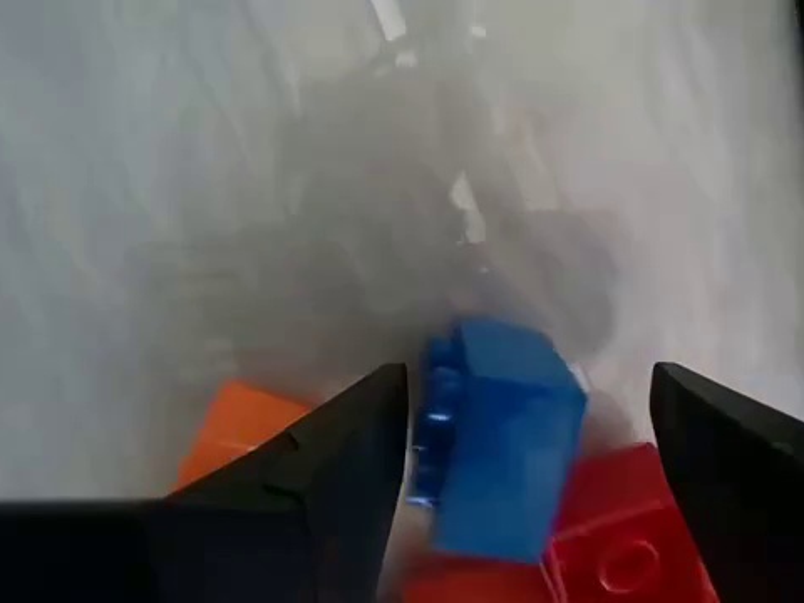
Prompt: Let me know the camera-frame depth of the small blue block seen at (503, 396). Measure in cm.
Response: 9.0 cm

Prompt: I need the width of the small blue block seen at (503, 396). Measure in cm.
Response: 2.7 cm

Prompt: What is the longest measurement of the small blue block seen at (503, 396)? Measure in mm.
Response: 43 mm

